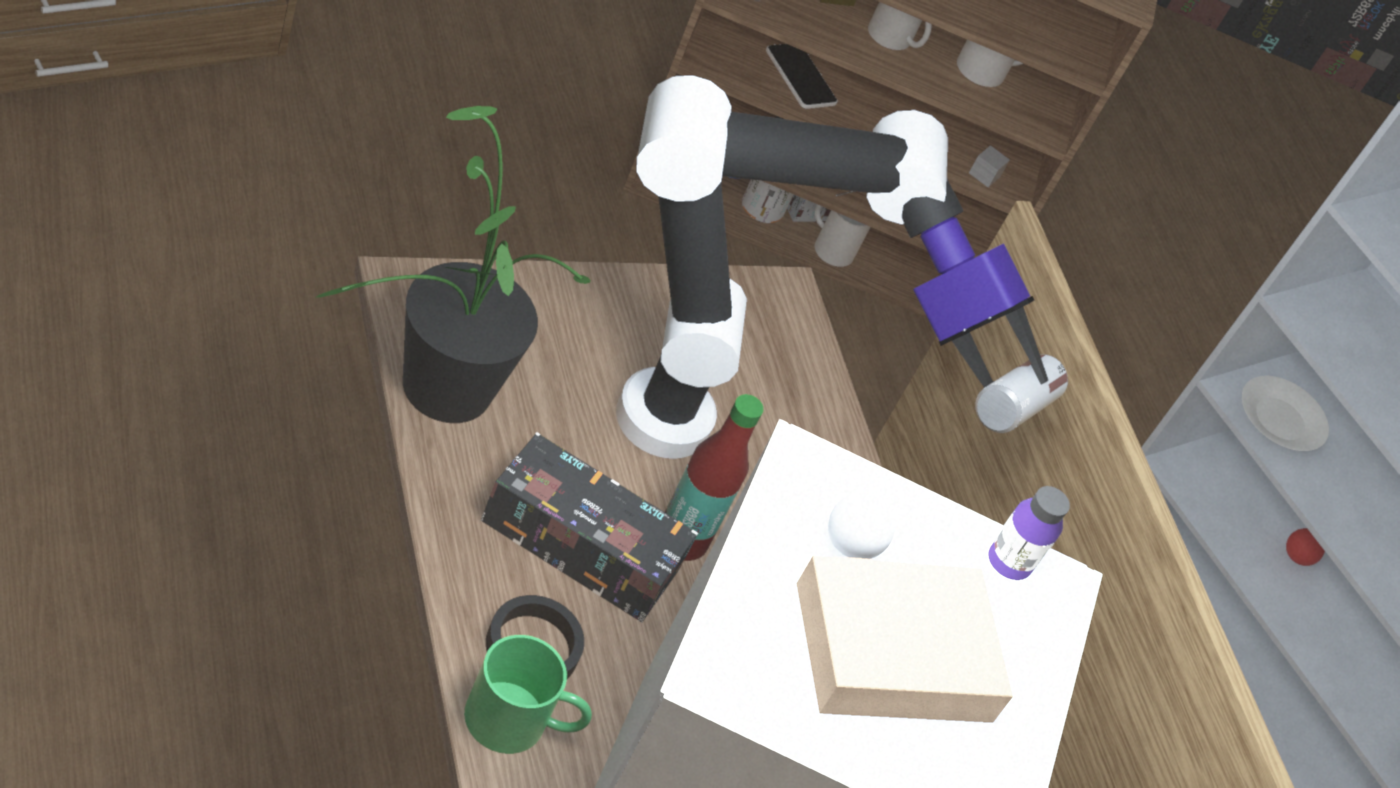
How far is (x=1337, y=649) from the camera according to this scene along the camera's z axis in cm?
336.2

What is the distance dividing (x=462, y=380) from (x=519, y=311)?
0.326 ft

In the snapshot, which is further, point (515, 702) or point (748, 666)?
point (515, 702)

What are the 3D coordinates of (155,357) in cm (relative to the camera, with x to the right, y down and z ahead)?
(-86.4, -5.8, 329.3)

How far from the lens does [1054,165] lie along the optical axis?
3.62 metres

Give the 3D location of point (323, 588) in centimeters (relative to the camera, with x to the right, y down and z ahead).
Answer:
(-56.5, 29.2, 311.5)

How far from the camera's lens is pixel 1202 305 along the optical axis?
4160mm

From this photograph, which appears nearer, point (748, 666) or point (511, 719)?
point (748, 666)

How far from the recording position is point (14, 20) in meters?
3.42

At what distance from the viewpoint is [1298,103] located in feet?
15.48

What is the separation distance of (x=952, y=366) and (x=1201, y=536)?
892 millimetres

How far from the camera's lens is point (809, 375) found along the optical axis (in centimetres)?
245.9

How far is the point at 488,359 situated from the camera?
2.15 metres

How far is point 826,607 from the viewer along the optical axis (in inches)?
64.65

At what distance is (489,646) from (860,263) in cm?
197.9

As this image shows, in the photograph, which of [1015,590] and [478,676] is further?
[478,676]

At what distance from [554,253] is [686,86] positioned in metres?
1.70
